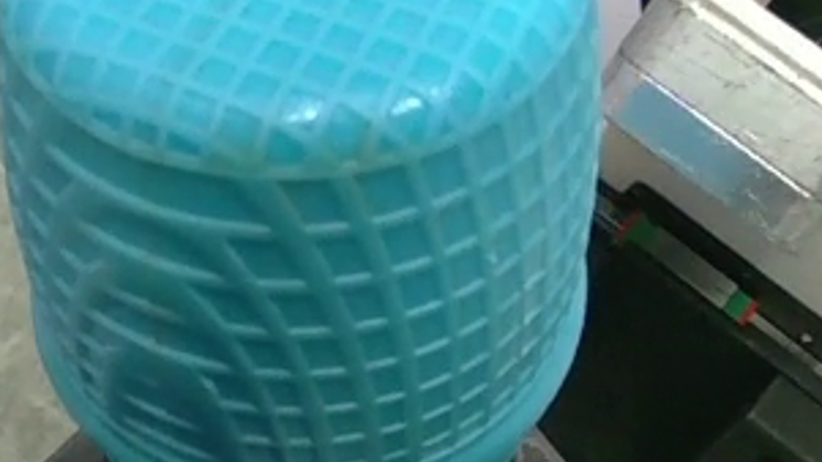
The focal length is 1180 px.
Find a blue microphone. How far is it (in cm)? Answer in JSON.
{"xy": [301, 31], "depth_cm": 6.3}
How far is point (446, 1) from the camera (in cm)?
6.5
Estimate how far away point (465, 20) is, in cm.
6.5
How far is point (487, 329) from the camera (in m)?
0.076
